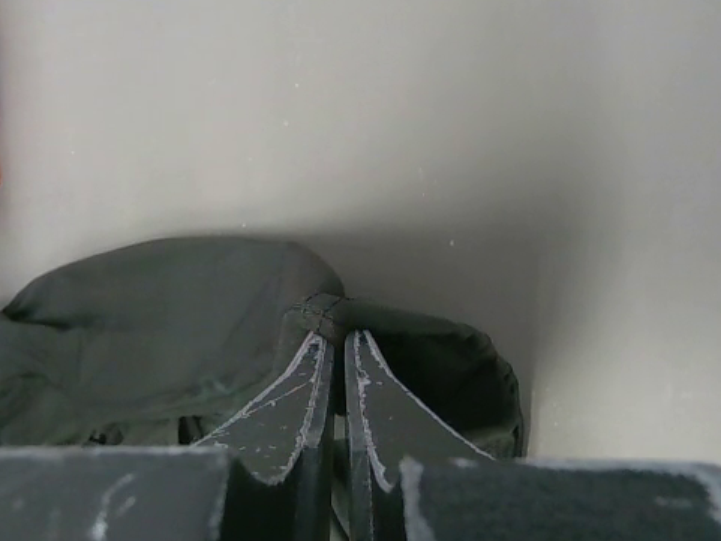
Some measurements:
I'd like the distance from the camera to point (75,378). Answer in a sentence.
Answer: Point (75,378) lies at roughly 494 millimeters from the camera.
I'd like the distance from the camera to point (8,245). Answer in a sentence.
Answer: Point (8,245) lies at roughly 588 millimeters from the camera.
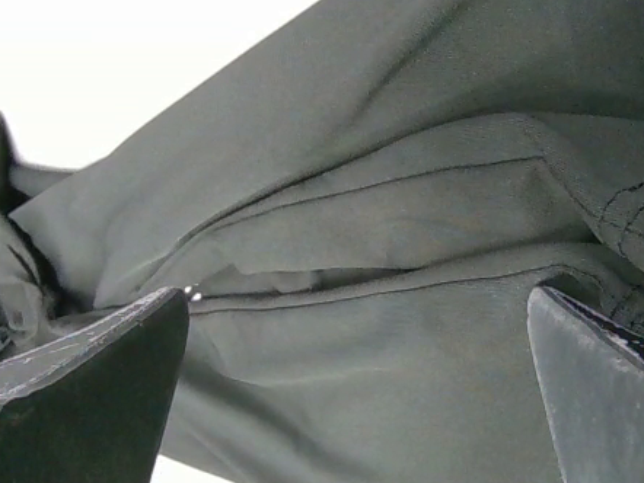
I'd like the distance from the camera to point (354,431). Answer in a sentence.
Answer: Point (354,431) lies at roughly 244 millimeters from the camera.
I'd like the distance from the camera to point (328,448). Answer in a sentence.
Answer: Point (328,448) lies at roughly 261 millimeters from the camera.
